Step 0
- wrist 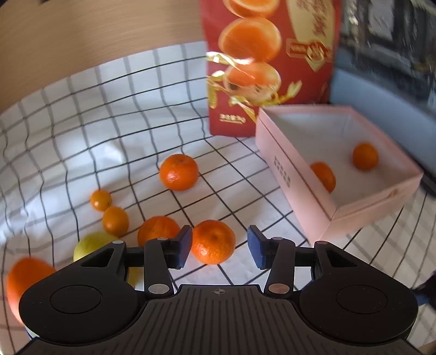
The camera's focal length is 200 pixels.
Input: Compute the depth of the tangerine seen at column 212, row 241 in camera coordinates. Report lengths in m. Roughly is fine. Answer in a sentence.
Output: Along the camera's viewing axis, the tangerine seen at column 212, row 241 is 0.17 m out.
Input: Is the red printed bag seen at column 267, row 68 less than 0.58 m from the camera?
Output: yes
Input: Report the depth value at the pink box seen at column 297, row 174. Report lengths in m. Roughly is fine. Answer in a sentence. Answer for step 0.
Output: The pink box seen at column 297, row 174 has a depth from the camera of 0.21 m.
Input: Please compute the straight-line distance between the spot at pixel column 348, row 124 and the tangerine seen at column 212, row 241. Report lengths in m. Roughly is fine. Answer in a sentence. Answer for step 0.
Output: The tangerine seen at column 212, row 241 lies at a distance from the spot at pixel column 348, row 124 of about 0.34 m.
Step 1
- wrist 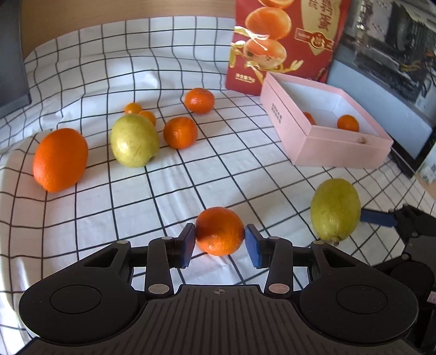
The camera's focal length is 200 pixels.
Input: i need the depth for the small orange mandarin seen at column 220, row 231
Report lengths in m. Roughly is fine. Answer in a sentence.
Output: The camera is separated from the small orange mandarin seen at column 220, row 231 by 0.13 m.
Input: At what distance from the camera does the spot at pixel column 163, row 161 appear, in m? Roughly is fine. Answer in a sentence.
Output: The depth of the spot at pixel column 163, row 161 is 0.25 m.
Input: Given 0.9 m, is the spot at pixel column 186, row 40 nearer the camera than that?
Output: yes
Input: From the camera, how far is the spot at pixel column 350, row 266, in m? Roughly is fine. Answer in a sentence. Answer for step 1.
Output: The range from the camera to the spot at pixel column 350, row 266 is 0.07 m.
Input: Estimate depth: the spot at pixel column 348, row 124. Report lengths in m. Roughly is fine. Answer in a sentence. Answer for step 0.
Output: Relative to the camera, the spot at pixel column 348, row 124 sits at a depth of 0.33 m.
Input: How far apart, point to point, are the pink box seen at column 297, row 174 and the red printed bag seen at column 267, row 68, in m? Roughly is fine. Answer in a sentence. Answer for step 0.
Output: Between the pink box seen at column 297, row 174 and the red printed bag seen at column 267, row 68, the distance is 0.17 m.
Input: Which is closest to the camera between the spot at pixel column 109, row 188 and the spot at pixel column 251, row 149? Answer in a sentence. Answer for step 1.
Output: Looking at the spot at pixel column 109, row 188 and the spot at pixel column 251, row 149, what sits nearer the lens is the spot at pixel column 109, row 188.
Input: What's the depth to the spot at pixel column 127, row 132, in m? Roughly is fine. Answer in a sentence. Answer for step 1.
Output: The camera is separated from the spot at pixel column 127, row 132 by 0.20 m.
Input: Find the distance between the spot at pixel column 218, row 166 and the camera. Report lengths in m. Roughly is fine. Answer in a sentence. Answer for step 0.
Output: From the lens, the spot at pixel column 218, row 166 is about 0.30 m away.
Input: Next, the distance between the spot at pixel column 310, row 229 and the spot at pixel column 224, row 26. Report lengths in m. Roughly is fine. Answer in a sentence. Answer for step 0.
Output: The spot at pixel column 310, row 229 and the spot at pixel column 224, row 26 sit about 0.28 m from each other.
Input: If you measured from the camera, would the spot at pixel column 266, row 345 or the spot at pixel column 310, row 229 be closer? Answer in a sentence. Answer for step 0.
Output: In the comparison between the spot at pixel column 266, row 345 and the spot at pixel column 310, row 229, the closer to the camera is the spot at pixel column 266, row 345.
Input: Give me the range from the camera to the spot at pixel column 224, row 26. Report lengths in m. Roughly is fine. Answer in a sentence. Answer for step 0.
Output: Relative to the camera, the spot at pixel column 224, row 26 sits at a depth of 0.23 m.
